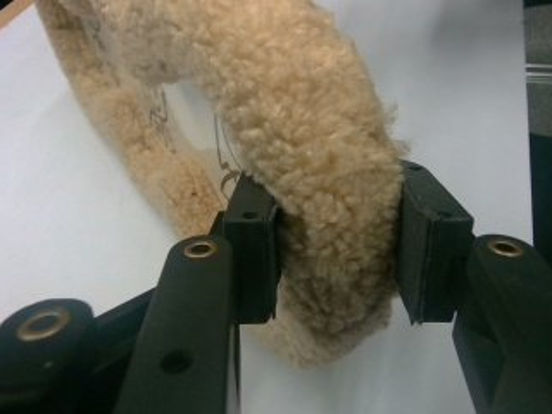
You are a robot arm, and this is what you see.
1. how far the fleece at (314, 156) from pixel (442, 361)
Use cm. Round it. Number only.
10
2. Estimate how far pixel (347, 85) lies from pixel (304, 263) in the physical scene. Use cm. Round it. Number only.
5
3. is the fleece at (314, 156) further away than 3.9 cm from cam
yes
4. Need the farther of pixel (442, 361) and pixel (247, 230) from the camera.
pixel (442, 361)
5. What's the spatial distance between pixel (163, 137) and pixel (368, 359), in cm? Round it. Number only.
16
6. How far off is pixel (247, 230) from pixel (294, 325), in cm? Round it. Number only.
5
7. If I'm looking through this camera, how far away is pixel (368, 359), in cm? Round it. Number only.
15
